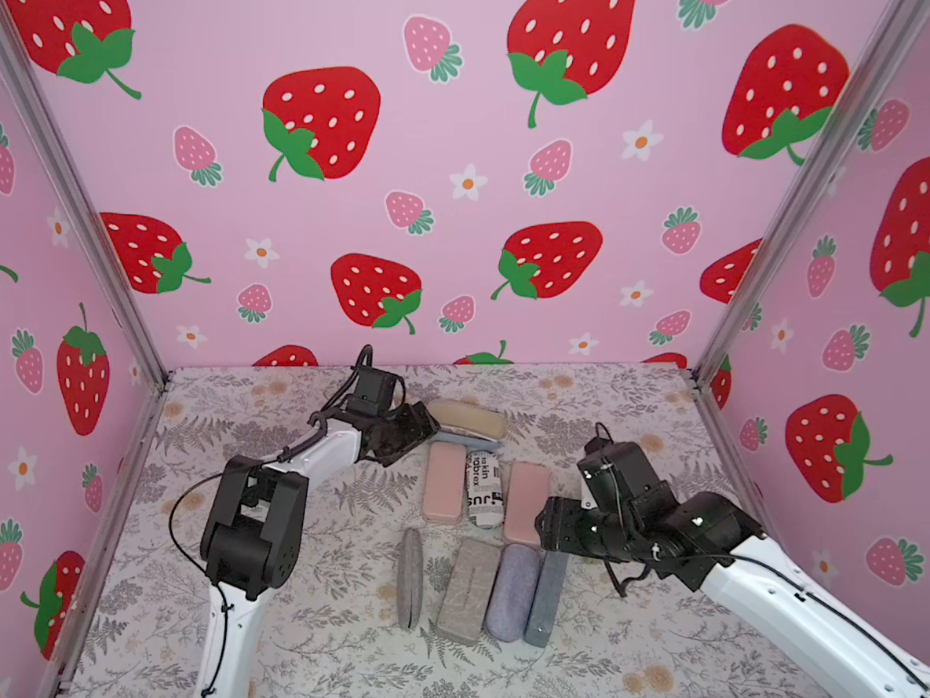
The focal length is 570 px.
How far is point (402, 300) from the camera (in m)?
1.135
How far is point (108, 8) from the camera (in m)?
0.767
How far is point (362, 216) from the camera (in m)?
0.998
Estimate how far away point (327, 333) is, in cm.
118.4
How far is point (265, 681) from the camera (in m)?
0.843
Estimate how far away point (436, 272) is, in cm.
108.4
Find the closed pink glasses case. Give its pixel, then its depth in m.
(445, 472), 1.062 m
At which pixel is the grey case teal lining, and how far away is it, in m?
(463, 603), 0.878 m
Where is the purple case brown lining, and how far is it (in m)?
(516, 581), 0.903 m
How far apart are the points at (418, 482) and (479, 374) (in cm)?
31.0
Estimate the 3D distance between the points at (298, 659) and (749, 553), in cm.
63.0
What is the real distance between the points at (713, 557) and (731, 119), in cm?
72.5
